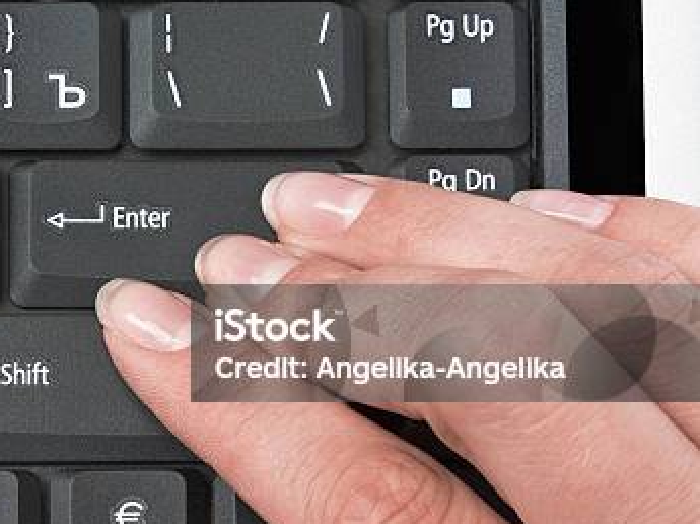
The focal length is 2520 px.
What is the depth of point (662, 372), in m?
0.29
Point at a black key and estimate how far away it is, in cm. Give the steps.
Location: (124, 222)
Edges: (11, 246), (331, 165)
Size in pixels = √((331 − 11)² + (246 − 165)²) = 330 px
Physical size ≈ 3.8 cm
Distance from the camera = focal length × physical size ÷ size in pixels = 2520 × 3.8 ÷ 330 = 29.0 cm
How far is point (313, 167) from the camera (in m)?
0.29
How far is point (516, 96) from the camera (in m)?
0.29
